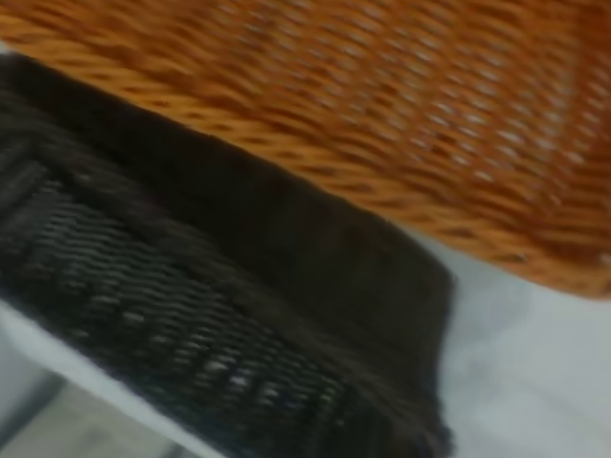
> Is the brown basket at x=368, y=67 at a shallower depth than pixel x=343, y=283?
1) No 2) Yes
2) Yes
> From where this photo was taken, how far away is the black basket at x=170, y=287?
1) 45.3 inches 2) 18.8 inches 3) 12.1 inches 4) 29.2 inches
2) 18.8 inches
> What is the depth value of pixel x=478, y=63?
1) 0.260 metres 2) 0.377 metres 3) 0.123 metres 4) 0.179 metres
1) 0.260 metres
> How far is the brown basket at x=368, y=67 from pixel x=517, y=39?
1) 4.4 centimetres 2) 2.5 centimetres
1) 4.4 centimetres
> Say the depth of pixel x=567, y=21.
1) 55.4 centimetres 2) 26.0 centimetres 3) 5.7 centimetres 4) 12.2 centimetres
2) 26.0 centimetres
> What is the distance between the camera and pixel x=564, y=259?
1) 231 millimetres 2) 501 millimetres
1) 231 millimetres
